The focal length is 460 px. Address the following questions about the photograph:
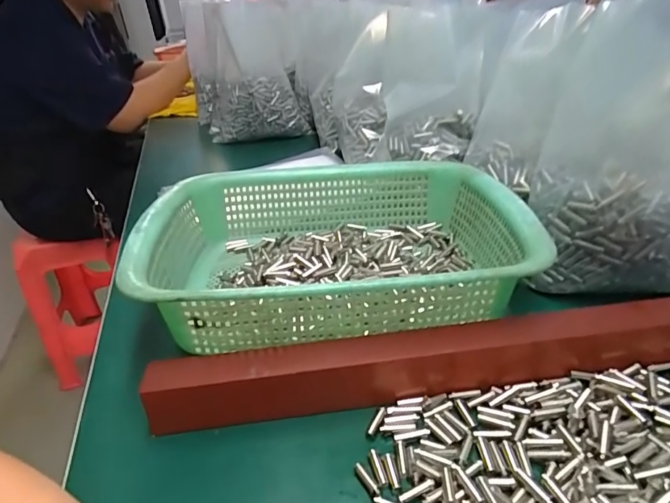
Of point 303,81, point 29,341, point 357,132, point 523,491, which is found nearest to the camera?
point 523,491

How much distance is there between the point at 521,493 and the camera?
234 mm

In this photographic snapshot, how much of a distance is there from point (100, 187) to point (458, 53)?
0.955m

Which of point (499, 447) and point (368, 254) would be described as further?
point (368, 254)

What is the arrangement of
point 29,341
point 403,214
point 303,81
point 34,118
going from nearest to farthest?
point 403,214
point 303,81
point 34,118
point 29,341

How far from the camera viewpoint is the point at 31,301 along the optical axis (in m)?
1.381

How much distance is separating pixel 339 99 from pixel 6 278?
124.1 cm

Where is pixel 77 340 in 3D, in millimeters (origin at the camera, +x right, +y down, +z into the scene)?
(-811, 280, 1443)

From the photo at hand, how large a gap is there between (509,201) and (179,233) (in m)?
0.289

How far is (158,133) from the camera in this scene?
1051 millimetres

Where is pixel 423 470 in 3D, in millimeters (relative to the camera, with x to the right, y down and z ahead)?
(47, 117, 245)

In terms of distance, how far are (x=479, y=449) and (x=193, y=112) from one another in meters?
1.002

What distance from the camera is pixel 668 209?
1.039 ft

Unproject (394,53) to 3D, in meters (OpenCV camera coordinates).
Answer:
(0.073, -0.244, 0.564)

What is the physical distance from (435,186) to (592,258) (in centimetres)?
16.8

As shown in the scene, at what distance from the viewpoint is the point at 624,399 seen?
27.2 centimetres

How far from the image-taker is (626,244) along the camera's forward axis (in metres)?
0.328

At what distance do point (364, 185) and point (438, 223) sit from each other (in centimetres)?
8.5

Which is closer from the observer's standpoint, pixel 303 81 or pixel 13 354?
pixel 303 81

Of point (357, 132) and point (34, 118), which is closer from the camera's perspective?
point (357, 132)

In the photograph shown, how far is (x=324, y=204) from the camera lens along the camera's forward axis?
476mm

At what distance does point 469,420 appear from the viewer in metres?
0.276

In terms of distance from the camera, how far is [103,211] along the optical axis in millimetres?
1156
